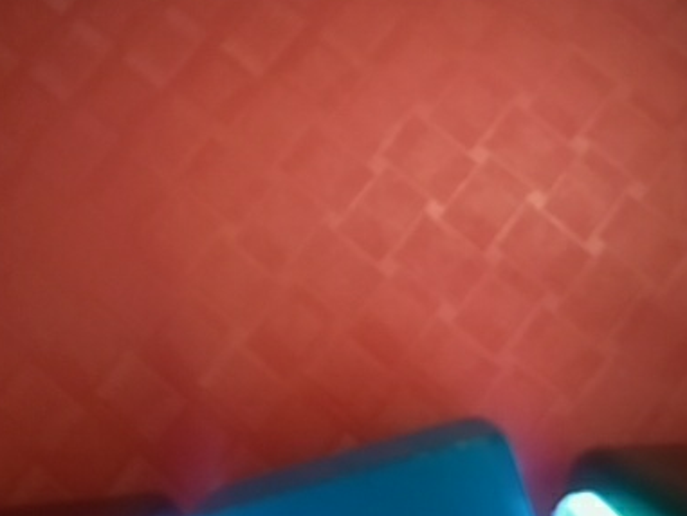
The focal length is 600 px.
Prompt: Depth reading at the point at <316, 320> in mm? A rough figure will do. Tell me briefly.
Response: Maybe 86 millimetres.

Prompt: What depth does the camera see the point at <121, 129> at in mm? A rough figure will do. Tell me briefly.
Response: Estimated at 91 millimetres.

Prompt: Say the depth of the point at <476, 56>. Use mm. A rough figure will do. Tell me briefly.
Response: Looks like 90 millimetres.

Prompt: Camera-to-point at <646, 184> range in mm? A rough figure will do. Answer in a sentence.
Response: It's 87 millimetres away.

